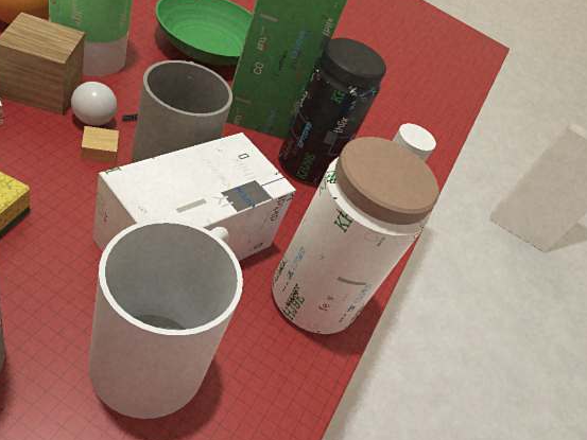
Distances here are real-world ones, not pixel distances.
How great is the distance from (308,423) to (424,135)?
230 millimetres

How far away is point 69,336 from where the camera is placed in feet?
1.218

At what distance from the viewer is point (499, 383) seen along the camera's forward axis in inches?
51.96

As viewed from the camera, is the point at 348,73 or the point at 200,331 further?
the point at 348,73

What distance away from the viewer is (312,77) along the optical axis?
19.37 inches

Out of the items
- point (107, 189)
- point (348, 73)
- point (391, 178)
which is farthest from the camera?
point (348, 73)

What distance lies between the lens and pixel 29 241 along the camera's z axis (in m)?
0.410

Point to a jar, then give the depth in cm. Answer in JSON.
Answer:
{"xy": [331, 107], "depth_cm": 48.7}

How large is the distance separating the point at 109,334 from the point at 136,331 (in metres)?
0.026

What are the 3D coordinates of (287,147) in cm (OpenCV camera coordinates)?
(-0.6, -7.2, 54.4)

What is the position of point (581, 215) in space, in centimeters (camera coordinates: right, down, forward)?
(85.7, -1.3, 160.8)

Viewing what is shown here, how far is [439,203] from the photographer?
5.674 ft

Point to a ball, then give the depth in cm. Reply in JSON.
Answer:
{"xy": [93, 103], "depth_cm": 48.6}

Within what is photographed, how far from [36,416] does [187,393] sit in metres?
0.091

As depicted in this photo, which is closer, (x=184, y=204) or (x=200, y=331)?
(x=200, y=331)

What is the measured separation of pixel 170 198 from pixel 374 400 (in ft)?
3.050

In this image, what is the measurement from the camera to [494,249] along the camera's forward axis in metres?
1.661

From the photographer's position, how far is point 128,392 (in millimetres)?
326

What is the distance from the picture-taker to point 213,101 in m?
0.489

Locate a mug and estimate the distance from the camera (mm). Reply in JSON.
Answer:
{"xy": [161, 295], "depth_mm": 380}
